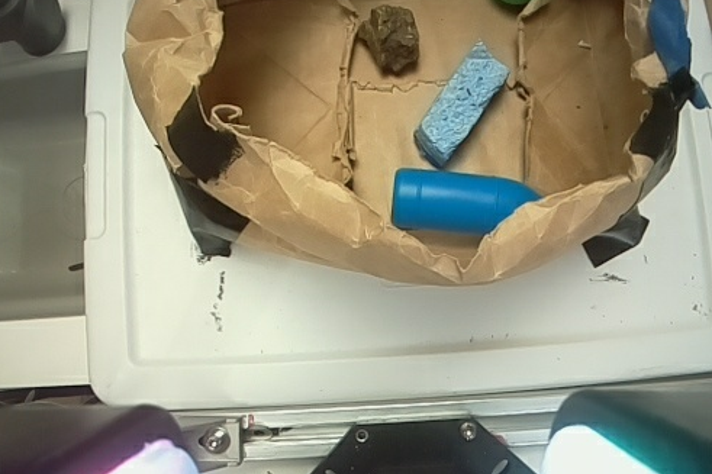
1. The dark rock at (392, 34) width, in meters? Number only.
0.03
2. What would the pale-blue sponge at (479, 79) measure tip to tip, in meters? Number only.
0.07
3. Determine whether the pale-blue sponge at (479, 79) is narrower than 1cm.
no
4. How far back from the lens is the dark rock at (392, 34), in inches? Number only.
11
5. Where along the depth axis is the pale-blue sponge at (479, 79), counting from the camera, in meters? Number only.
0.27
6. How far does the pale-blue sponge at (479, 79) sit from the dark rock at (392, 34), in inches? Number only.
2
